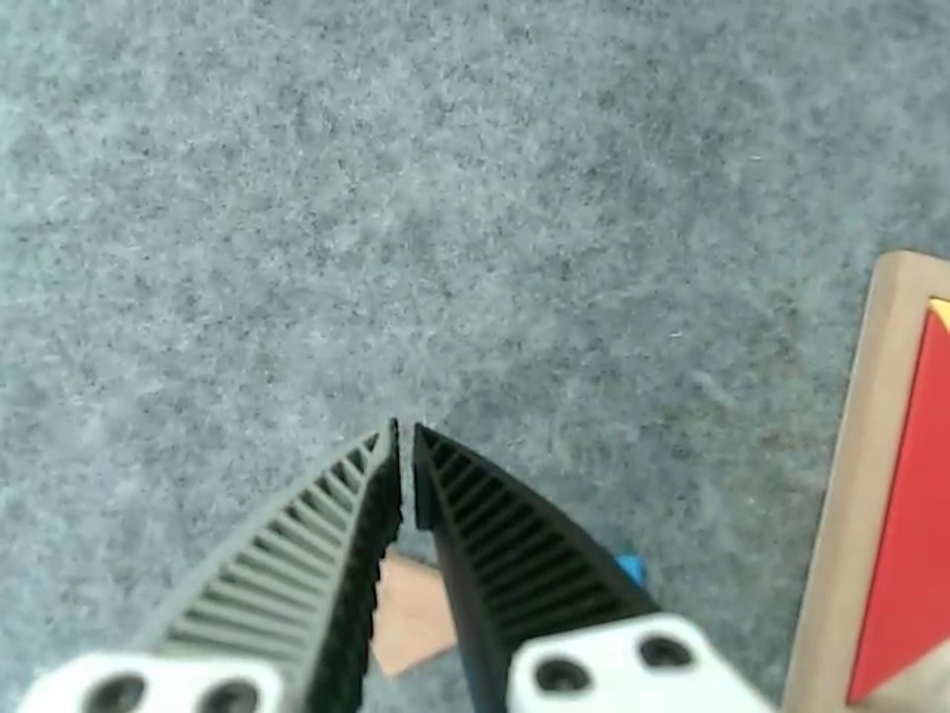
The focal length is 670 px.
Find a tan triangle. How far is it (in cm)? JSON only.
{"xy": [413, 627], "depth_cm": 15.0}
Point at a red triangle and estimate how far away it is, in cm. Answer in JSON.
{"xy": [909, 600], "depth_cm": 16.0}
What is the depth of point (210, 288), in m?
0.16
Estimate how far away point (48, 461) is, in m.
0.15
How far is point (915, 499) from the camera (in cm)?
16.2
